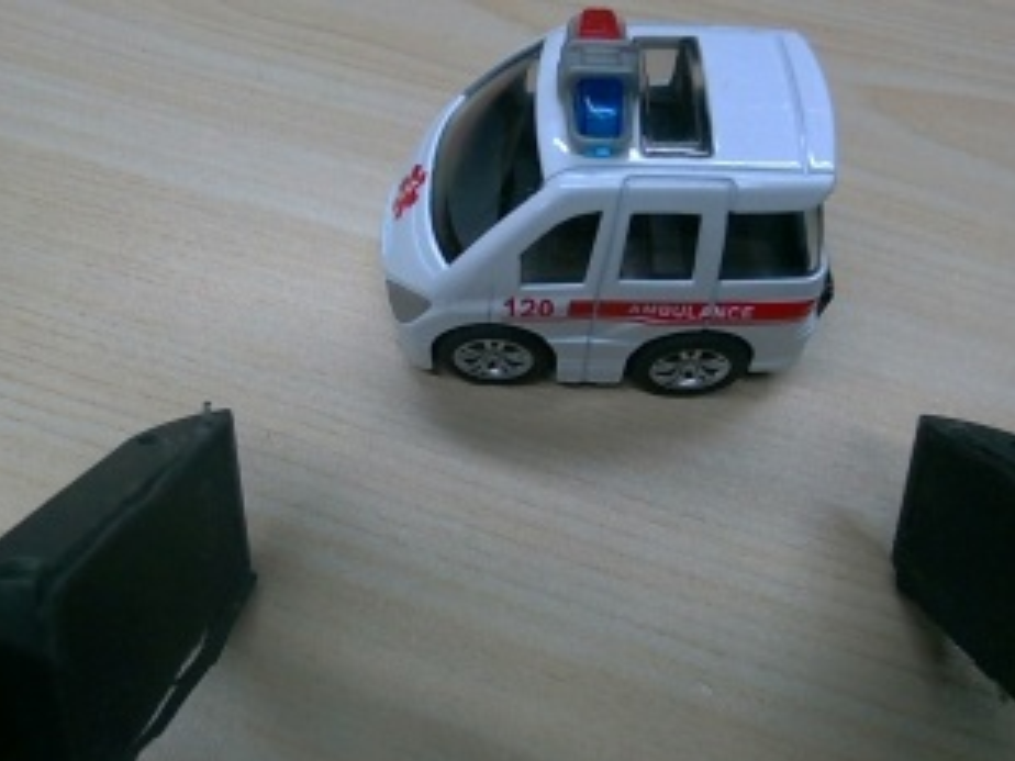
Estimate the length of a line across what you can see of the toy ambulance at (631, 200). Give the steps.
Physical span ≈ 5.7 cm
Endpoints: (395, 187), (820, 211)
Span in pixels = √((820 - 395)² + (211 - 187)²) = 426 px
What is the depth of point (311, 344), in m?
0.12
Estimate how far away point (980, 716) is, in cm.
9.0
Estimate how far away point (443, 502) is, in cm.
10.3
